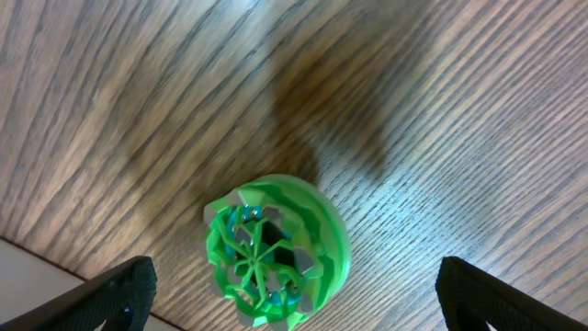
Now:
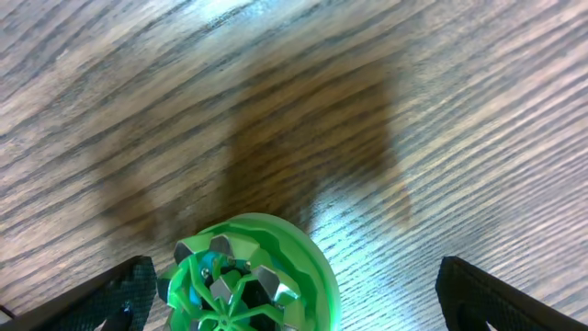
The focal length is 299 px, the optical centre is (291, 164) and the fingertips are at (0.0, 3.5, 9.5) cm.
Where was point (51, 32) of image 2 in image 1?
[84, 80]
